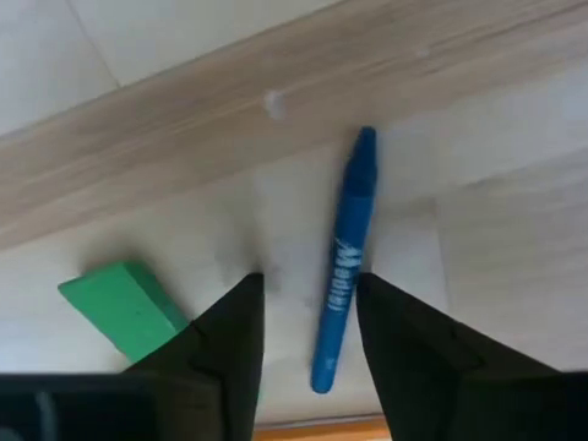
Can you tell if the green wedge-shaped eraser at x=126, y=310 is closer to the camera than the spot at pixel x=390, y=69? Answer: No
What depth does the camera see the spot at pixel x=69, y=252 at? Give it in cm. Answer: 10 centimeters
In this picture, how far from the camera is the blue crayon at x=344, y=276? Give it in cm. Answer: 10 centimeters
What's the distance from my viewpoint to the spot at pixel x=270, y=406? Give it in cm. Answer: 16 centimeters
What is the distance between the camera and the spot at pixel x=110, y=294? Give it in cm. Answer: 10 centimeters
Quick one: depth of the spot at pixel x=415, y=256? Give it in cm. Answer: 11 centimeters
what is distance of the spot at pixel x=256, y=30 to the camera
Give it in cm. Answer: 8 centimeters
